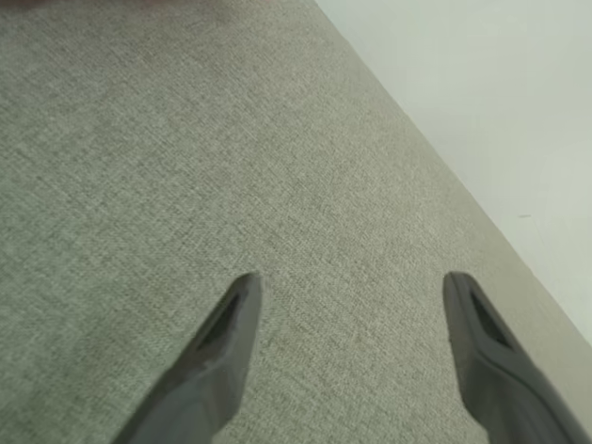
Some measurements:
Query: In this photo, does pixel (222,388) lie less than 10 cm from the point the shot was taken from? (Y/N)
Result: Y.
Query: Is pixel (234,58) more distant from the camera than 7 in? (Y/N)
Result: Y.
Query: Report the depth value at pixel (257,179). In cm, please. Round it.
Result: 19 cm.
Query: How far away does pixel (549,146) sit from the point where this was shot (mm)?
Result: 552 mm.
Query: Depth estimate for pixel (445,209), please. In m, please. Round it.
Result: 0.32 m.
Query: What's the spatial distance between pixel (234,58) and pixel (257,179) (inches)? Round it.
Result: 3 in.
